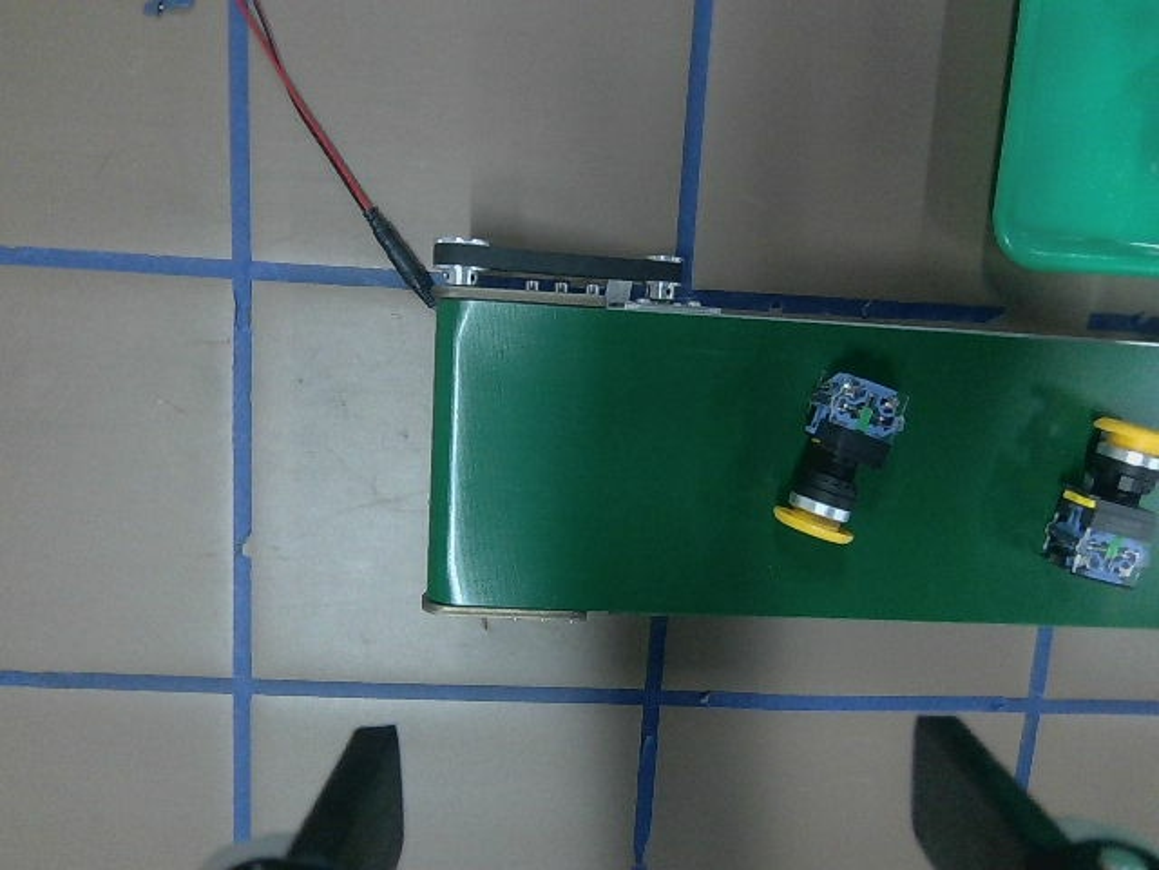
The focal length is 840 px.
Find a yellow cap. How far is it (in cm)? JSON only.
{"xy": [794, 517], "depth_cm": 40.1}
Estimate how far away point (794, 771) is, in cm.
51.9
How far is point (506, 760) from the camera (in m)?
0.505
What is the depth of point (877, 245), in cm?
46.7
